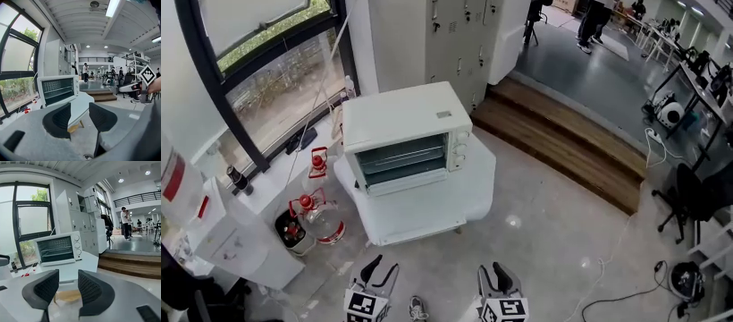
Q1. Range to the spot at x=78, y=205? Roughly is fine.
A1. Approximately 1174 millimetres.

Q2. What is the distance between the camera and the spot at x=48, y=198? Roughly is fine.
A2. Looks like 1346 millimetres.

Q3. What distance separates the spot at x=122, y=261 from the camera? Roughly is fine.
A3. Depth: 1427 millimetres.

Q4. Now find how far the spot at x=105, y=195 is from the spot at x=78, y=205. Roughly is fine.
A4. ~5584 millimetres

Q5. Quick one: the spot at x=34, y=219 nearer the lens than the spot at x=95, y=267? Reply YES or NO.
A5. NO

Q6. Check which of the spot at x=105, y=195 and the spot at x=50, y=295 is farther from the camera.
A6. Farther: the spot at x=105, y=195

Q7. Using depth, how far is the spot at x=48, y=198 from the spot at x=122, y=261? Roughly is fine.
A7. Approximately 2592 millimetres.

Q8. Taking depth into account, what's the distance between the spot at x=95, y=267 and the spot at x=50, y=295? Roughly is fine.
A8. About 409 millimetres, straight-line.

